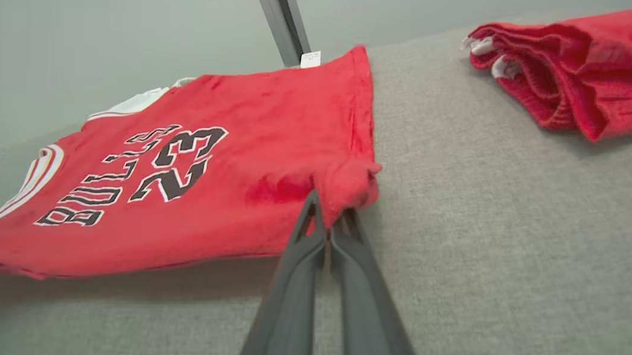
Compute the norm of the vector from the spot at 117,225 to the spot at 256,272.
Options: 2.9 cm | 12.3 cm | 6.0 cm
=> 12.3 cm
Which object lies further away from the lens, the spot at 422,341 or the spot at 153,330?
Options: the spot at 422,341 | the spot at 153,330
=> the spot at 153,330
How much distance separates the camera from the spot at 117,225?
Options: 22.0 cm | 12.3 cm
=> 22.0 cm
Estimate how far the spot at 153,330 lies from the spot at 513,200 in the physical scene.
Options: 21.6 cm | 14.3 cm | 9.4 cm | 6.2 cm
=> 21.6 cm
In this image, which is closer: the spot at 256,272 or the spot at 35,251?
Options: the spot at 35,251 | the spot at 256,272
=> the spot at 256,272
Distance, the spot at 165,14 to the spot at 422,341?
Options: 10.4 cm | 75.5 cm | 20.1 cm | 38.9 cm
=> 75.5 cm
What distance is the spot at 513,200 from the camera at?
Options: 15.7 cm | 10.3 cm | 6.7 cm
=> 15.7 cm
